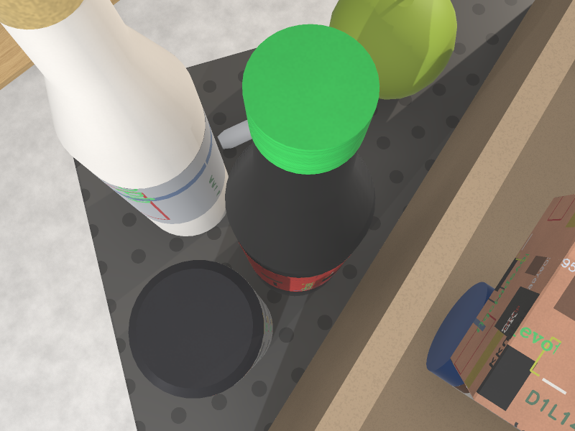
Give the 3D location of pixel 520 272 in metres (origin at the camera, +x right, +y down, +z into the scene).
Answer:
(0.110, 0.027, 0.237)

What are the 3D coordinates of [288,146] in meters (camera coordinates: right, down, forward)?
(0.000, -0.015, 0.106)

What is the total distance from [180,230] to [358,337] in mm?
170

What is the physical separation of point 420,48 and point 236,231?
6.90 inches

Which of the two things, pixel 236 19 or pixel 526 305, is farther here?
pixel 236 19

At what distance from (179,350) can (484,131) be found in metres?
0.144

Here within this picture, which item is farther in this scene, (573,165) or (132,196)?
(573,165)

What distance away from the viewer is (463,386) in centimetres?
27.4

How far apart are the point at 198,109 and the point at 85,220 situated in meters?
1.107

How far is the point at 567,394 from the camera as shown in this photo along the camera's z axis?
0.195 metres

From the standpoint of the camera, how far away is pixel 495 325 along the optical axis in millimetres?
225

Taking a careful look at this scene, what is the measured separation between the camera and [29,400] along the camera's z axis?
1128 mm

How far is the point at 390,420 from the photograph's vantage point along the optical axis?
1.010 feet

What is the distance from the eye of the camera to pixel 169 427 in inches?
12.20

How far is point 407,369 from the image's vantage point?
12.39 inches

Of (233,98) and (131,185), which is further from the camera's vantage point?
(233,98)

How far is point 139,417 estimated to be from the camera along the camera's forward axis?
1.021 feet
